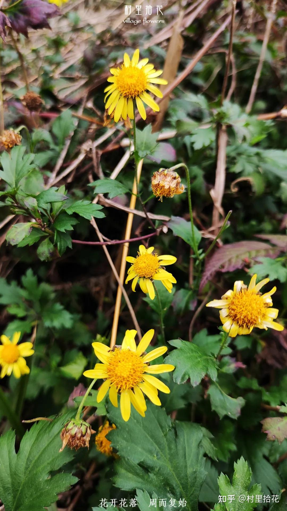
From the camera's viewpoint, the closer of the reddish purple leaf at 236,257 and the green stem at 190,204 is the green stem.
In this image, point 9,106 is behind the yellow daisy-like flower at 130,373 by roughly 103 millimeters.
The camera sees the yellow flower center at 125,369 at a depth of 145 millimeters.
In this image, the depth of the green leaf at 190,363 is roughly 147 millimeters.
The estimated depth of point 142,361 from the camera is 150 millimeters.
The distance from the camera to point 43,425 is 159 millimeters.
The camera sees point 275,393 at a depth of 182 millimeters.
